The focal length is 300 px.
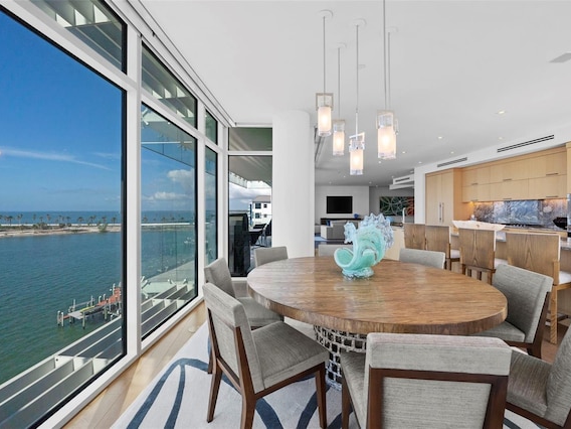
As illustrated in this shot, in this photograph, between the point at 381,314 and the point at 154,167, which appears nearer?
the point at 381,314

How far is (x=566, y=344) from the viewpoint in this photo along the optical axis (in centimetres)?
111

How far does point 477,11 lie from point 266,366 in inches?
105

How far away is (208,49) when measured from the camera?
8.38 feet

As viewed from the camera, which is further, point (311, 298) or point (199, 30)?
point (199, 30)

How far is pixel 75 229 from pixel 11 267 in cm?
45

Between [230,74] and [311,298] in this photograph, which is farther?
[230,74]

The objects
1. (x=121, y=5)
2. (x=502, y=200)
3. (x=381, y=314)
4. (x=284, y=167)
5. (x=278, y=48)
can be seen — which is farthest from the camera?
(x=502, y=200)

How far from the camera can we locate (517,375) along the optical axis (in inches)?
50.8

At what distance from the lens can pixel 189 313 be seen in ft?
11.0

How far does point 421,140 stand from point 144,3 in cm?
540

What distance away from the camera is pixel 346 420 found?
1.43 m

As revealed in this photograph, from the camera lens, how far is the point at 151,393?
1.83m

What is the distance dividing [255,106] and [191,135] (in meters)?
0.98

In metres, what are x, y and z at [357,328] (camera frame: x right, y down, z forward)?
(0.28, 0.45, 1.18)

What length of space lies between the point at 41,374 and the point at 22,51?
1.75 metres

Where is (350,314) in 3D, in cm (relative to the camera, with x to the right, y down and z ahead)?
(27, 41, 124)

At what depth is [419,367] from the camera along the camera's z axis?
2.85ft

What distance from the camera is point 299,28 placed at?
2.27 m

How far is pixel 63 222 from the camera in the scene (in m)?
1.78

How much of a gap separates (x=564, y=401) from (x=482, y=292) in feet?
1.86

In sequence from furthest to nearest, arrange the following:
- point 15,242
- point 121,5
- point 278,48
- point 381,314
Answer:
1. point 278,48
2. point 121,5
3. point 15,242
4. point 381,314

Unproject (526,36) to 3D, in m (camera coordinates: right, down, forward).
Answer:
(1.92, -1.42, 2.45)
